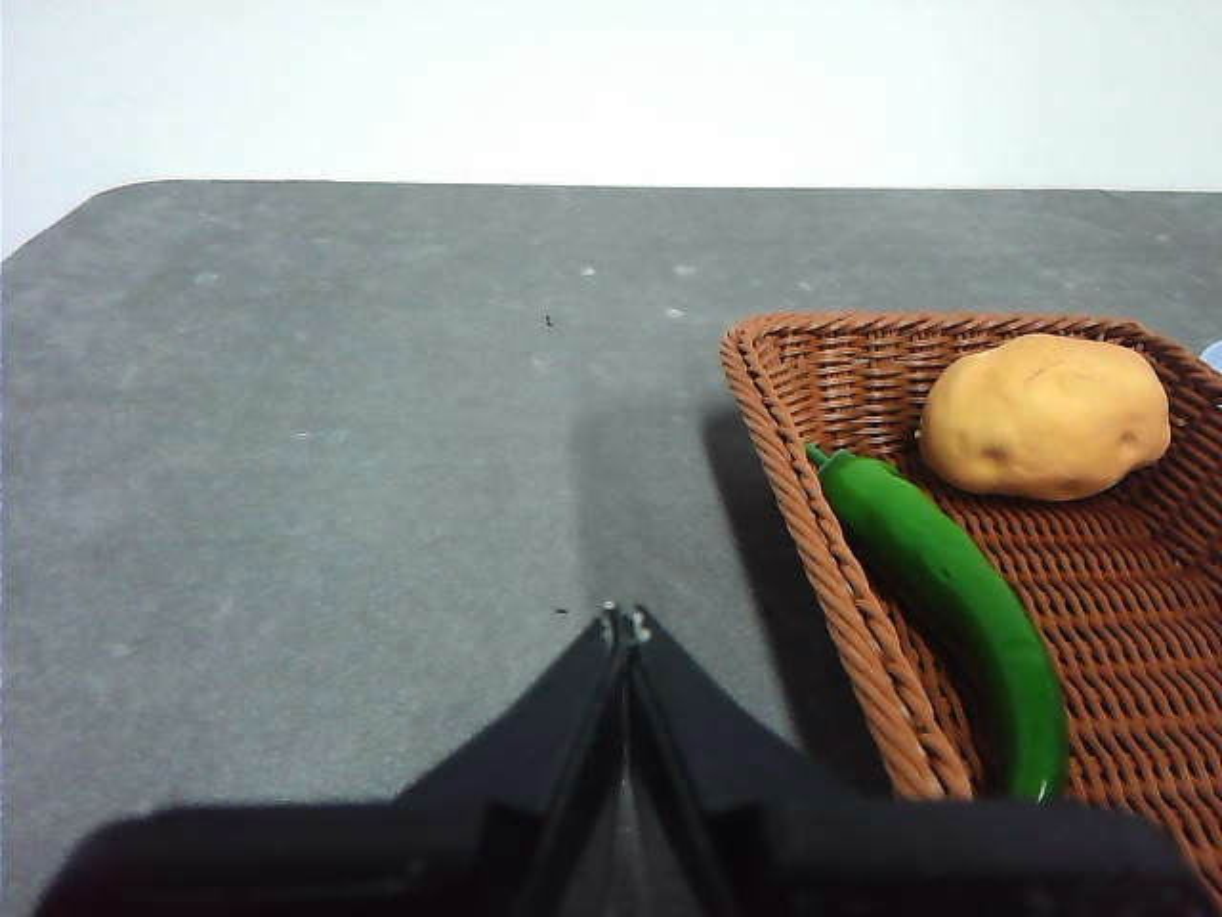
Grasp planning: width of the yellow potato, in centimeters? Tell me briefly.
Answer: Close to 6.3 centimeters.
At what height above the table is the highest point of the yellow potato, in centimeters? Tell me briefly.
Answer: It reaches 7.0 centimeters.
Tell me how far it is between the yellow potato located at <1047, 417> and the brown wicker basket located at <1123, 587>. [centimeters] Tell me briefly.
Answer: The distance is about 6.5 centimeters.
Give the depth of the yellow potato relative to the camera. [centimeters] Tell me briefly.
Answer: It's 31.3 centimeters away.
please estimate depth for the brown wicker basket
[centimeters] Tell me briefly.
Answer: It's roughly 30.7 centimeters from the lens.
